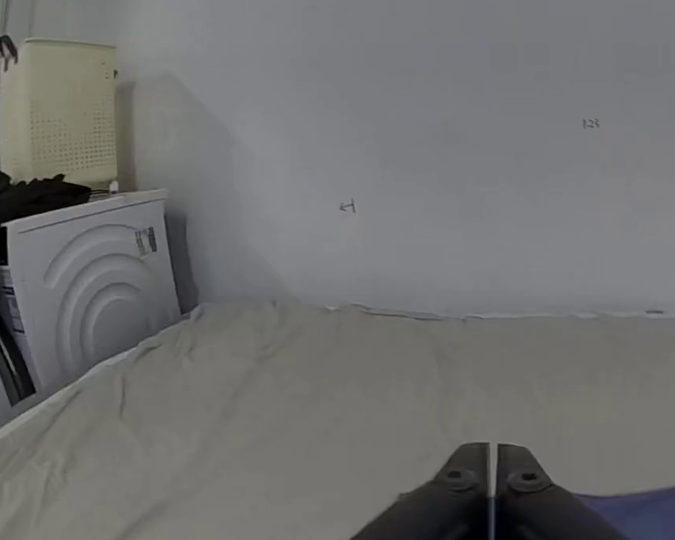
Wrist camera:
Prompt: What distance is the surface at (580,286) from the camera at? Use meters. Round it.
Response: I'd estimate 1.00 meters.

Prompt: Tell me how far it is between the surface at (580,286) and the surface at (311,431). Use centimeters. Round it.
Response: I get 76 centimeters.

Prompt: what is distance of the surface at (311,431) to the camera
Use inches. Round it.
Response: Around 26 inches.

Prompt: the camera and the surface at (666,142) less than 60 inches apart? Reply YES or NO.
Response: YES.

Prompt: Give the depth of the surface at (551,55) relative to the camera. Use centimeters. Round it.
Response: About 90 centimeters.

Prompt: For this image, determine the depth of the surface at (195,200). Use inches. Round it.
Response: 59 inches.

